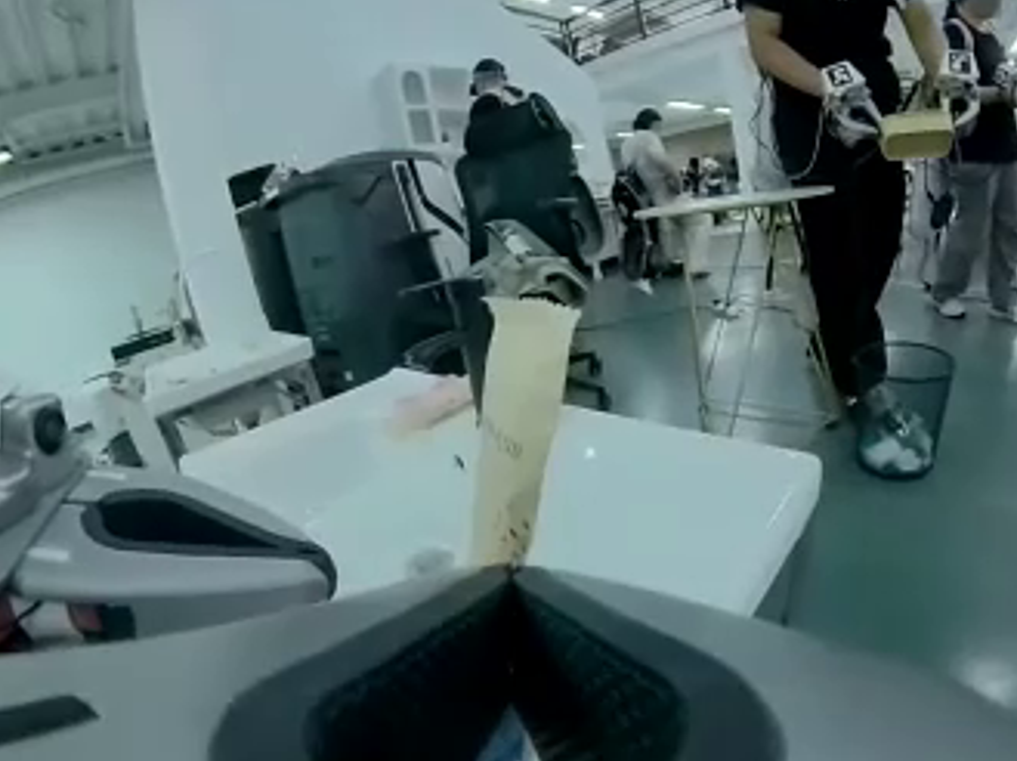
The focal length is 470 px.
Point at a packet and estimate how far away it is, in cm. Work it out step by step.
Pixel: (520, 434)
Opposite edges: (477, 428), (554, 435)
Size in the image = sqrt((554 - 477)**2 + (435 - 428)**2) = 77 px
Physical size ~ 2.4 cm
Distance = focal length * physical size / size in the image = 470 * 2.4 / 77 = 14.6 cm
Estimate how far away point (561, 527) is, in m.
0.356
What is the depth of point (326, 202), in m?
1.578
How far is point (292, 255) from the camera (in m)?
1.802
